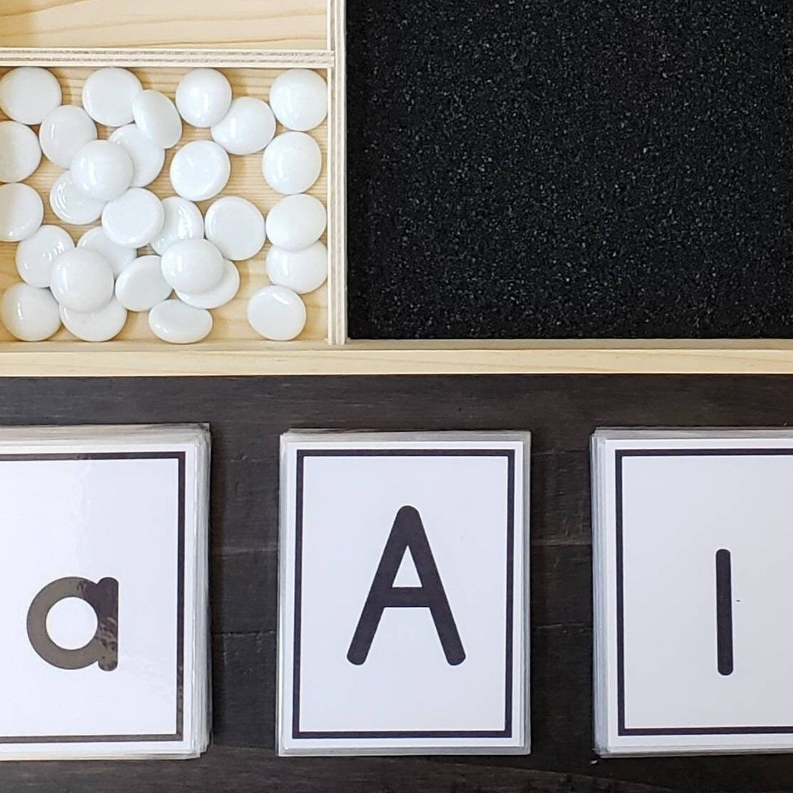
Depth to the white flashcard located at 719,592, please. 20.4 inches.
